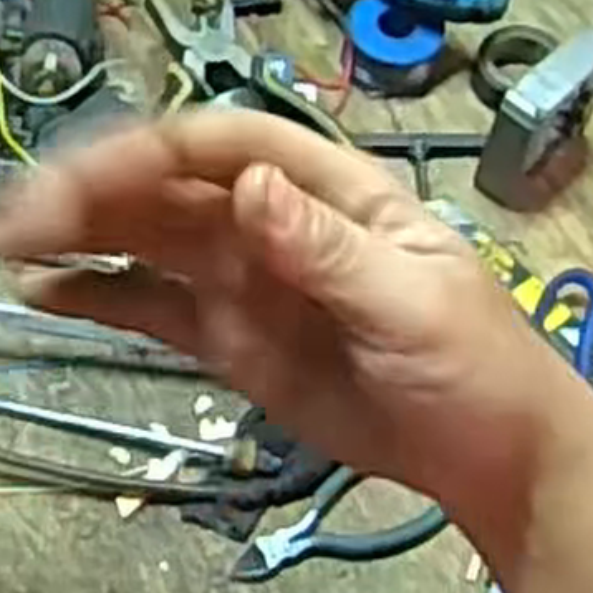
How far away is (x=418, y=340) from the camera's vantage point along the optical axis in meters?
0.31

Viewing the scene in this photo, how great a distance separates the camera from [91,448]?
25.08 inches

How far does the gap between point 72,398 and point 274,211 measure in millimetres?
379

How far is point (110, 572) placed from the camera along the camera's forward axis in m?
0.61

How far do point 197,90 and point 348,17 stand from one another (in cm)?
11.0

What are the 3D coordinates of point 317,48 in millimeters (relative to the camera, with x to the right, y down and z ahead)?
(11, -144, 786)

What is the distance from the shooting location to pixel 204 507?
627mm

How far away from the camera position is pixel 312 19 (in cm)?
79.4

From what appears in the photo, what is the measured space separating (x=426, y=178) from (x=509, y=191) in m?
0.05

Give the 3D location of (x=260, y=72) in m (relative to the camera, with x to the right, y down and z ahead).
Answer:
(-0.020, -0.122, 0.728)

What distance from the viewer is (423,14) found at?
75.2 centimetres

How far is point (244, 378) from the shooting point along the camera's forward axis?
0.36m

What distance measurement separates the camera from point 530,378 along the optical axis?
32.6 centimetres

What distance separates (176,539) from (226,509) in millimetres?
28

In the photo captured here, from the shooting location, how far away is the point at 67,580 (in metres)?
0.60

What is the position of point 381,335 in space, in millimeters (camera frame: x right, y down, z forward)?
(20, 9, 311)

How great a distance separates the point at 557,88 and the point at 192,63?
19.1 centimetres
